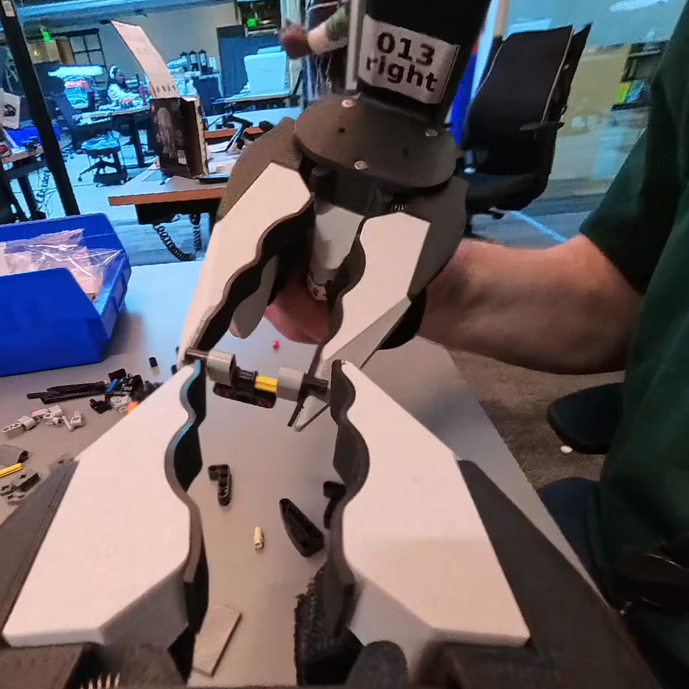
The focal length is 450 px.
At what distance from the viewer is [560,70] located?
7.475 feet

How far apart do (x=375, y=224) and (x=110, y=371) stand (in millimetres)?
333

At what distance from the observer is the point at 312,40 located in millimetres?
2087

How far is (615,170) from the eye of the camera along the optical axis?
4.251 metres

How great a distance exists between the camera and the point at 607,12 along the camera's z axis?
11.900 feet

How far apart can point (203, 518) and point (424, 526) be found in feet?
0.722

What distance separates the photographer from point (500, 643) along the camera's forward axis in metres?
0.060

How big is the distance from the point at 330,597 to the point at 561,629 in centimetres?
3.3

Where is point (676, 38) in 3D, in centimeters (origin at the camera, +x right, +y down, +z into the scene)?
(18.9, -17.5, 33.7)

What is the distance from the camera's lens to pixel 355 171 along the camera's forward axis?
203mm

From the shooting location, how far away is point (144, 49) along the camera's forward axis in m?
1.967

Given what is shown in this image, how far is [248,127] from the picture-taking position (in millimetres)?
2300

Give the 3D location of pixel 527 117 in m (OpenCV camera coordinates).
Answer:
(0.766, -0.968, 2.350)

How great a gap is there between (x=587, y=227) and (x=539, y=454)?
114.9cm

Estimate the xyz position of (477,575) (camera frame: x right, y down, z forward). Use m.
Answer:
(0.020, 0.036, 0.069)

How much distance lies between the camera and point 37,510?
0.069 m
